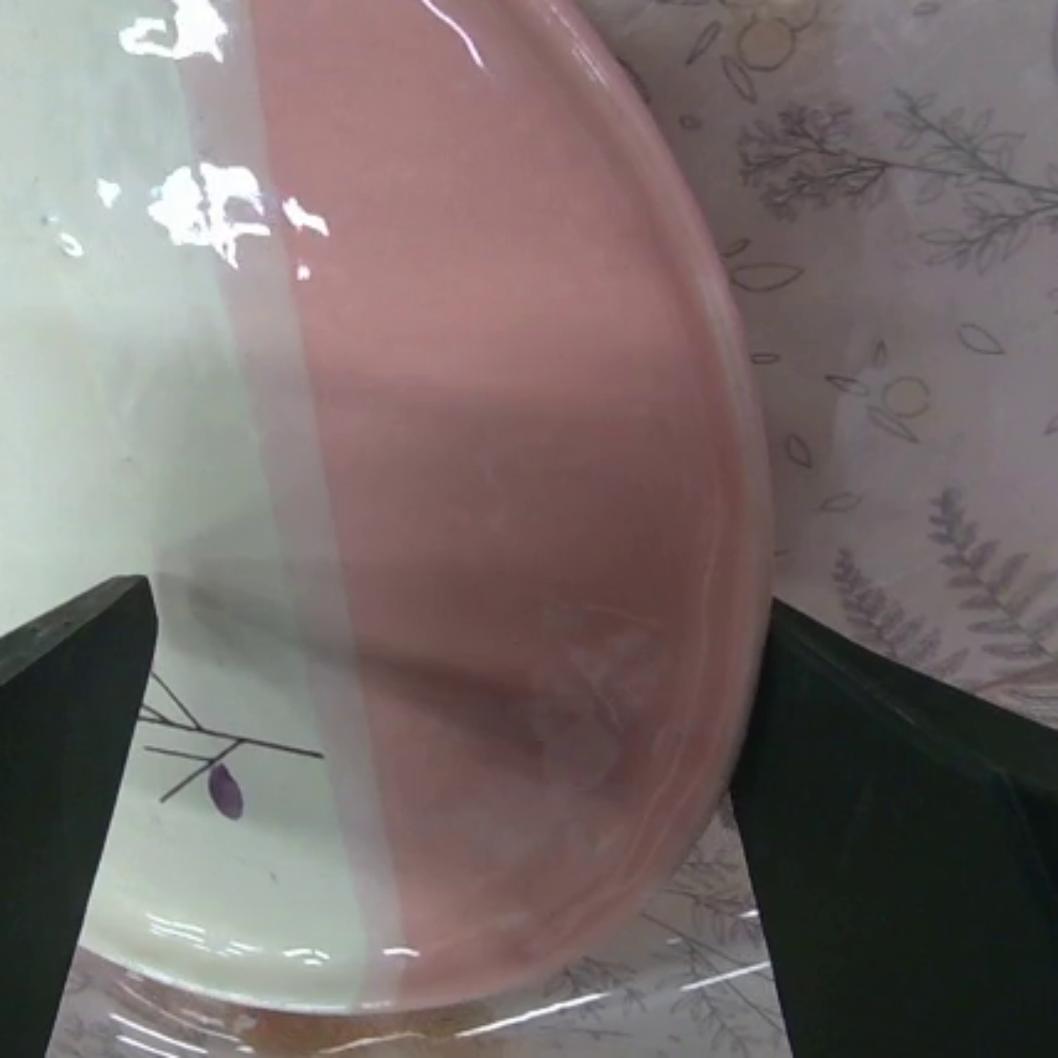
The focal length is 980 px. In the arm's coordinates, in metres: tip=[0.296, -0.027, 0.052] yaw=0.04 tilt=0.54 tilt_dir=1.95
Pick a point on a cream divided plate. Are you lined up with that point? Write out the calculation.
Cream divided plate: pixel (201, 229)
Spot straight below the gripper: (422, 599)
Error right in the image: about -0.030 m
Error up in the image: about 0.055 m
Image right, in the arm's axes = (cos(yaw), sin(yaw)) = (cos(0.04), sin(0.04)) = (0.999, 0.040)
Image up, in the arm's axes = (-sin(yaw), cos(yaw)) = (-0.040, 0.999)
Move = error right * image right + error up * image up = -0.030 * (0.999, 0.040) + 0.055 * (-0.040, 0.999) = (-0.032, 0.054) m
Target = tip + move = (0.296, -0.027) + (-0.032, 0.054) = (0.264, 0.027) m
Length of the move = sqrt((-0.032)^2 + 0.054^2) = 0.063 m
Lined up (within 0.02 m)? 0.063 >= 0.02, so no
